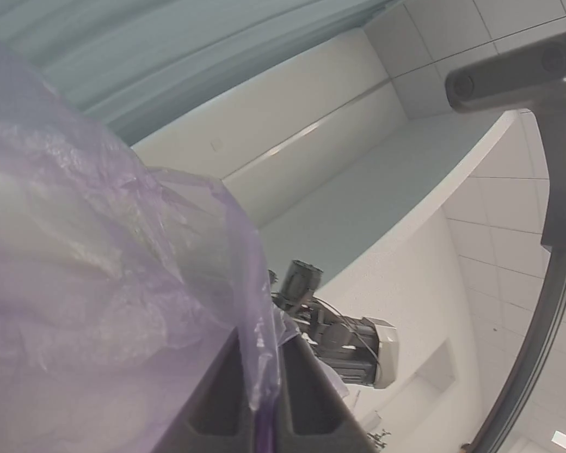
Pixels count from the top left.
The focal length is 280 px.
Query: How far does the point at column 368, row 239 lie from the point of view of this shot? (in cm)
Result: 136
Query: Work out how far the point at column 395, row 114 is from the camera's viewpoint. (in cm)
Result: 251
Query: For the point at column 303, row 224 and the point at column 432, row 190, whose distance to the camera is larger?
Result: point at column 303, row 224
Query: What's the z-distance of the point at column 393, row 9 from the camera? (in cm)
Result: 182
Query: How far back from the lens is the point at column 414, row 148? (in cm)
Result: 196
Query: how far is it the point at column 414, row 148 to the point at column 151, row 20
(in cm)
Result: 195
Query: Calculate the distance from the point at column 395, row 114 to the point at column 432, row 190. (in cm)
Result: 148
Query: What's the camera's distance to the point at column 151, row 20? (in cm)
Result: 53
